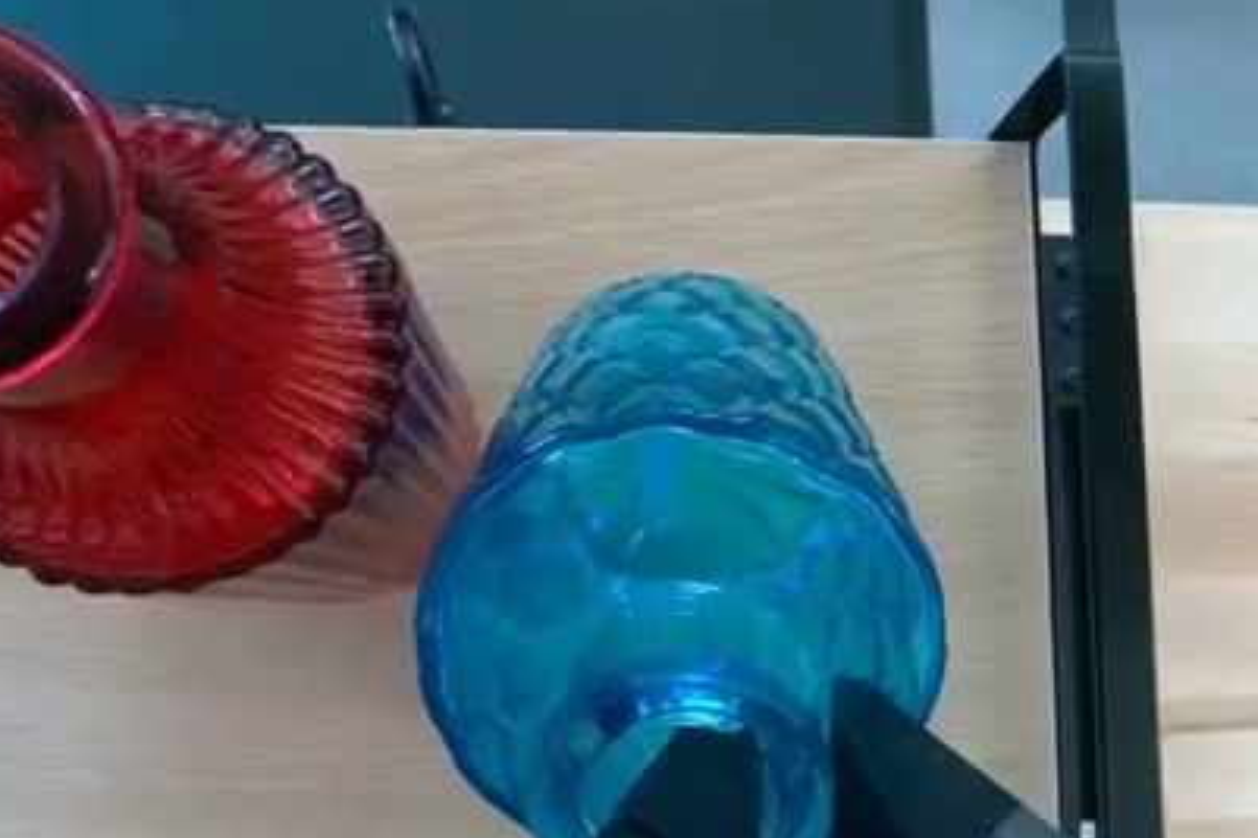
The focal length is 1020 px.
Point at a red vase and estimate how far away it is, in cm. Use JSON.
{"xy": [92, 274], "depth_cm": 7.8}
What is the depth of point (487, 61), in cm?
112.4
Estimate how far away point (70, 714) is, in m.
0.196
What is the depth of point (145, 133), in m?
0.110
